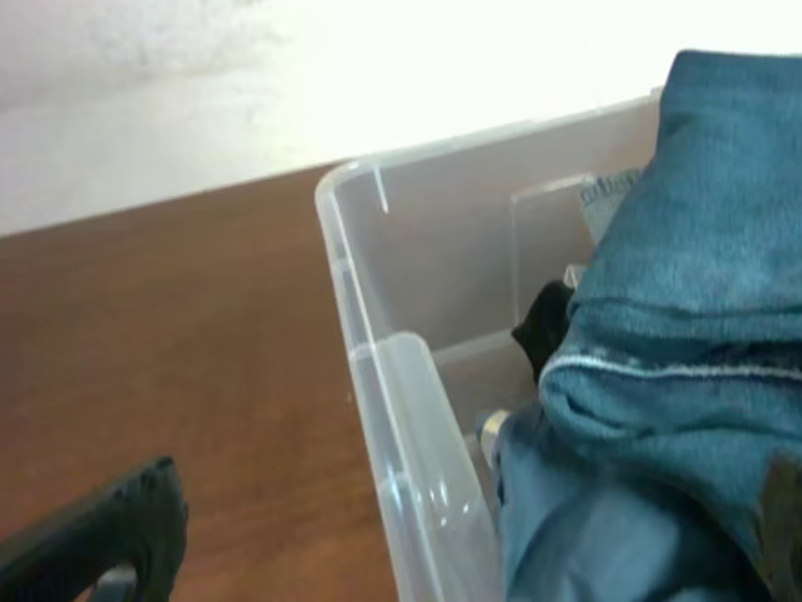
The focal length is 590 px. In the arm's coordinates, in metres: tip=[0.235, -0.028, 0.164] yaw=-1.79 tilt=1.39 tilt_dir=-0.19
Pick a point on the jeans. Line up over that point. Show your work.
Jeans: pixel (801, 276)
Going straight down, the gripper lands: below the image
Error right in the image: about 0.098 m
Error up in the image: about 0.090 m
Image right, in the arm's axes = (cos(yaw), sin(yaw)) = (cos(-1.79), sin(-1.79)) = (-0.217, -0.976)
Image up, in the arm's axes = (-sin(yaw), cos(yaw)) = (0.976, -0.217)
Move = error right * image right + error up * image up = 0.098 * (-0.217, -0.976) + 0.090 * (0.976, -0.217) = (0.067, -0.115) m
Target = tip + move = (0.235, -0.028) + (0.067, -0.115) = (0.302, -0.143) m
Distance to move = sqrt(0.067^2 + (-0.115)^2) = 0.133 m
Lined up before the move (within 0.02 m)? 0.133 >= 0.02, so no
